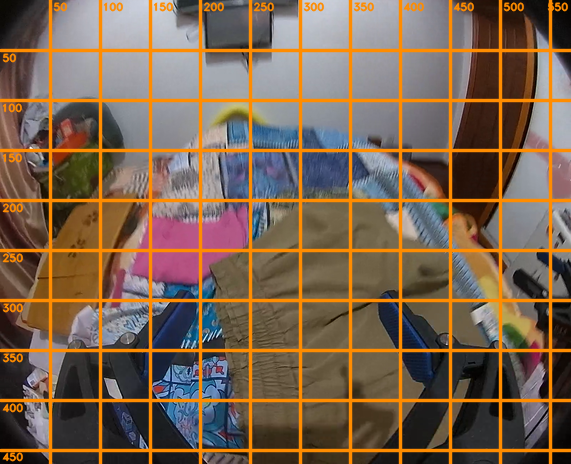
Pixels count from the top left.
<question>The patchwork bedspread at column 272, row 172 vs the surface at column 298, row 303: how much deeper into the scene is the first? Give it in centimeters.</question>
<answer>34.8 cm</answer>
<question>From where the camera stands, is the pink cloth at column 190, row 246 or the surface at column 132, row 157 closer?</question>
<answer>The pink cloth at column 190, row 246</answer>
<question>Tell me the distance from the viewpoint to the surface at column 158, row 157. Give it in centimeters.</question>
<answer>81.8 cm</answer>
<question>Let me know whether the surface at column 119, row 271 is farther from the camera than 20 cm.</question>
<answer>Yes</answer>
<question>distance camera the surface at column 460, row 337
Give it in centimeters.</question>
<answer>21.9 cm</answer>
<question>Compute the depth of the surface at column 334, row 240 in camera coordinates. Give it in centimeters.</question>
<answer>29.8 cm</answer>
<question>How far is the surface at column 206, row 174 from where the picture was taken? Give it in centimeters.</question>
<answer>57.9 cm</answer>
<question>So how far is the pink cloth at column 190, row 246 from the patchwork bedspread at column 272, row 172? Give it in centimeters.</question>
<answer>30.3 cm</answer>
